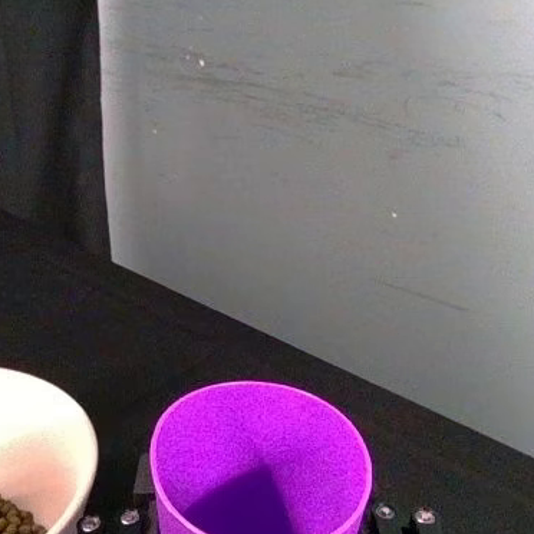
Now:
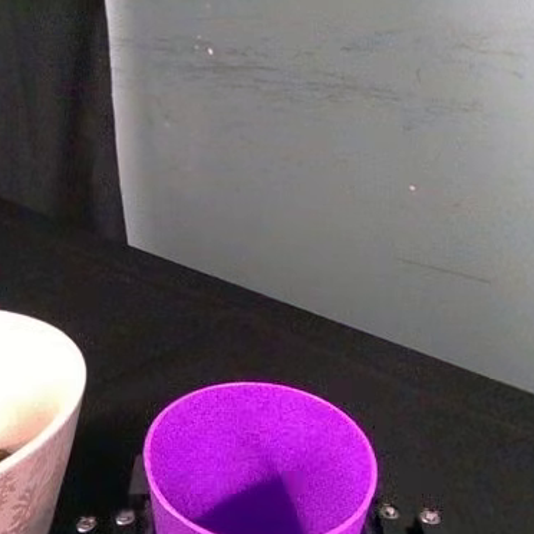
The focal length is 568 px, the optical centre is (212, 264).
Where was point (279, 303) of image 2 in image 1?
[265, 337]
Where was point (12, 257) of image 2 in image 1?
[1, 274]
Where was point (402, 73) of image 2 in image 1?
[390, 104]
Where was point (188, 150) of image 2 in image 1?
[175, 157]
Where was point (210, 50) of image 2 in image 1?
[201, 62]
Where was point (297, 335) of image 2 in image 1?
[283, 374]
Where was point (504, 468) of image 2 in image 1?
[472, 522]
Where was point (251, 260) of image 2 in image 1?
[233, 270]
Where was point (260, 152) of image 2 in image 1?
[247, 167]
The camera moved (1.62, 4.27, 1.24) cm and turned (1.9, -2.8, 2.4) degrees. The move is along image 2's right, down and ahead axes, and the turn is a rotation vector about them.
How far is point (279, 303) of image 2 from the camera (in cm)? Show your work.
Same point in image 1: (265, 337)
Lens distortion: small
Corrected for the turn = (265, 337) rotated by (-1.9, 2.8, -2.4) degrees = (297, 354)
Shift in y = 354 - 303 = 51 px
Pixels from centre = 354 - 264 = 90 px
Depth = (focal length × move down - pixels from centre × move ahead) / shift = (568 × 4.27 - 90 × 1.24) / 51 = (2425.36 - 111.6) / 51 = 2313.76 / 51 = 45.4 cm
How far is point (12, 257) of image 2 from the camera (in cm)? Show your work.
Same point in image 1: (1, 274)
Lens distortion: small
Corrected for the turn = (1, 274) rotated by (-1.9, 2.8, -2.4) degrees = (33, 301)
Shift in y = 301 - 257 = 44 px
Pixels from centre = 301 - 264 = 37 px
Depth = (focal length × move down - pixels from centre × move ahead) / shift = (568 × 4.27 - 37 × 1.24) / 44 = (2425.36 - 45.88) / 44 = 2379.48 / 44 = 54.1 cm
